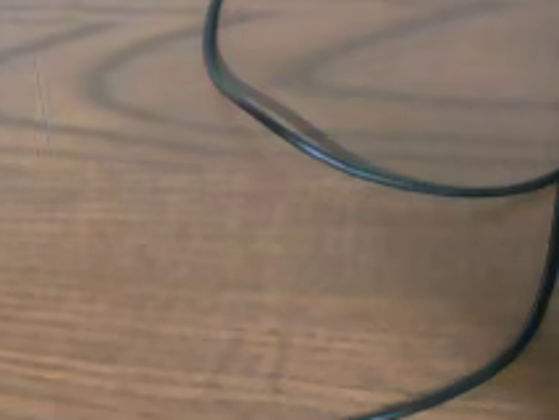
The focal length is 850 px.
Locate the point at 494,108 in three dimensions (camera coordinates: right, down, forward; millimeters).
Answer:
(93, -43, 389)

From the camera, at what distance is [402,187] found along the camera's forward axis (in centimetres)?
37.4

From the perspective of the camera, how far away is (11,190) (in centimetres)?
42.3

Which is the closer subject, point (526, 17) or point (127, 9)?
point (526, 17)

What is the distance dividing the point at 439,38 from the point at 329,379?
0.18m

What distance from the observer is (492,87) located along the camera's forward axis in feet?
1.29

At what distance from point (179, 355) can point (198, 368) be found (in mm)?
11

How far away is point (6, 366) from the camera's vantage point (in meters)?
0.37

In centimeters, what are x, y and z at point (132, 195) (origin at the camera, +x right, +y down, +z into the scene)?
(-7.1, -0.7, 40.5)

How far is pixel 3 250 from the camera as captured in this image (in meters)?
0.40

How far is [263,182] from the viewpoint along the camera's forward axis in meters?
0.39

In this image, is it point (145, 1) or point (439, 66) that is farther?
point (145, 1)

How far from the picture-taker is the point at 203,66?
440mm

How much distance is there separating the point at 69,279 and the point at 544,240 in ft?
0.68

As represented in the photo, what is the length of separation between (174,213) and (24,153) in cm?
9.7

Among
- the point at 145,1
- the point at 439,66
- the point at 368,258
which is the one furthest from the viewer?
the point at 145,1

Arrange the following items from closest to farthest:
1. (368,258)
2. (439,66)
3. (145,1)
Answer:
(368,258) < (439,66) < (145,1)

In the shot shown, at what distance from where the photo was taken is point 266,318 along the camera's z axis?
1.166ft

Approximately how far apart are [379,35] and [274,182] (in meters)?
0.09

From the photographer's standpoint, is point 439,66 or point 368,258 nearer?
point 368,258

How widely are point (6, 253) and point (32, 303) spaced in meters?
0.03

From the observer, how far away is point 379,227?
1.208 feet

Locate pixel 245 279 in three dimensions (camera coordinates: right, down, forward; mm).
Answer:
(-15, 30, 368)
